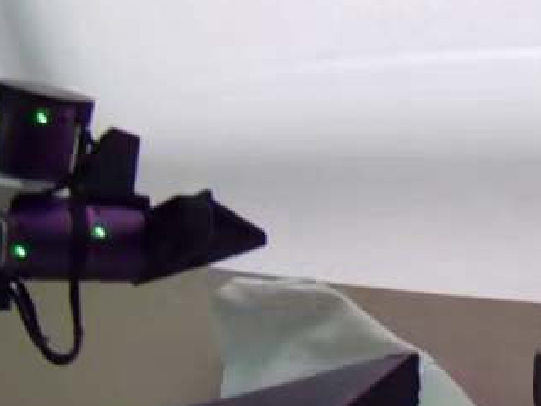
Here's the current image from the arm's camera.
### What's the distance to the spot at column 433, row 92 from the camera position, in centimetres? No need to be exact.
51 centimetres

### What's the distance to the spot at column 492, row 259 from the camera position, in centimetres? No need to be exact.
55 centimetres

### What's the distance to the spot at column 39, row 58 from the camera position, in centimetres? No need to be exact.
78 centimetres

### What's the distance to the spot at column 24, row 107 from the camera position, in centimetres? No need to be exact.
34 centimetres

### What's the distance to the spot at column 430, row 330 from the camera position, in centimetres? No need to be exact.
51 centimetres

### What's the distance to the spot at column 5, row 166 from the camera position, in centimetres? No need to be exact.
34 centimetres

